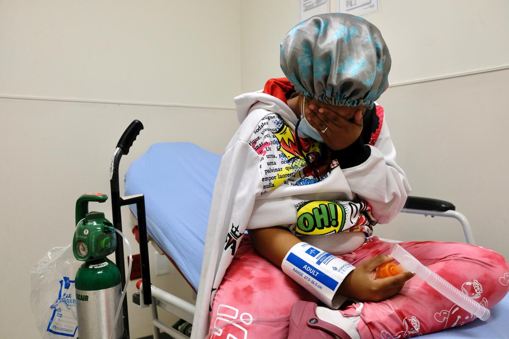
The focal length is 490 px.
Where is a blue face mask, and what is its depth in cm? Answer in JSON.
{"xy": [308, 127], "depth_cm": 116.7}
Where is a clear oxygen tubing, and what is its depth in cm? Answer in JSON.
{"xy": [439, 284], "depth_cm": 91.7}
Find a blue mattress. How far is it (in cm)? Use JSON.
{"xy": [176, 199], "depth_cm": 166.8}
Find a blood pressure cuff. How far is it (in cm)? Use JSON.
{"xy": [317, 272], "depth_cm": 97.6}
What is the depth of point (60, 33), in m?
1.898
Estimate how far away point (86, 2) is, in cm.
195.6
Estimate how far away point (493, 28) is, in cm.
147.1
